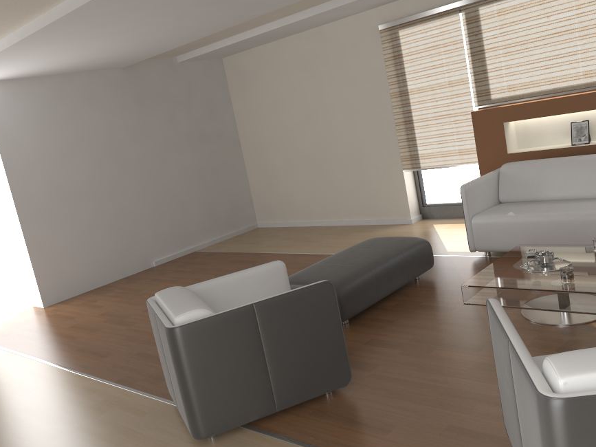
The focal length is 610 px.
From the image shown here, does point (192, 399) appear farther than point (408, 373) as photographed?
No

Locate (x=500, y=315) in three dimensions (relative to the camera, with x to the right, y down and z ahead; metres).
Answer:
(0.77, 0.35, 2.33)

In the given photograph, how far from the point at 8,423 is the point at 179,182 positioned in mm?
4655

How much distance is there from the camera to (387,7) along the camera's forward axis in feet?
22.2

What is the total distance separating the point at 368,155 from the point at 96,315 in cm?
365

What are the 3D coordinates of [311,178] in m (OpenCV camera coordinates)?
(0.17, -0.60, 8.19)

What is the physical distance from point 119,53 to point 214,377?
437cm

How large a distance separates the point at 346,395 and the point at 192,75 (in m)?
6.04

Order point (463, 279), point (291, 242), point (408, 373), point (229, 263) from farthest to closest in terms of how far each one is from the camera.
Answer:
point (291, 242)
point (229, 263)
point (463, 279)
point (408, 373)

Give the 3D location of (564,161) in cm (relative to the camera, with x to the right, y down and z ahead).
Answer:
(231, -54, 533)

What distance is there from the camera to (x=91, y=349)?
502cm

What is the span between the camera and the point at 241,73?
8547 millimetres

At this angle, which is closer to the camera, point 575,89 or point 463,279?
point 463,279

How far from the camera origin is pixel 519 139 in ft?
20.8

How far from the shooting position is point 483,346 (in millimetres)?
3620

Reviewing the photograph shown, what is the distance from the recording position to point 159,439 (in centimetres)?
327

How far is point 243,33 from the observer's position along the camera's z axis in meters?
7.22

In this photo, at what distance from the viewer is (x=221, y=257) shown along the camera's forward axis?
24.8 feet

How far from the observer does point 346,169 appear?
7.75m

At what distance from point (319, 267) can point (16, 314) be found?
388cm

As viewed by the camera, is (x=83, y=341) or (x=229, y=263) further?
(x=229, y=263)

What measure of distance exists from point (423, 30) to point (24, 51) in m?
3.96

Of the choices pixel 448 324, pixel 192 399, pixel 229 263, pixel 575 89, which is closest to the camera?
pixel 192 399
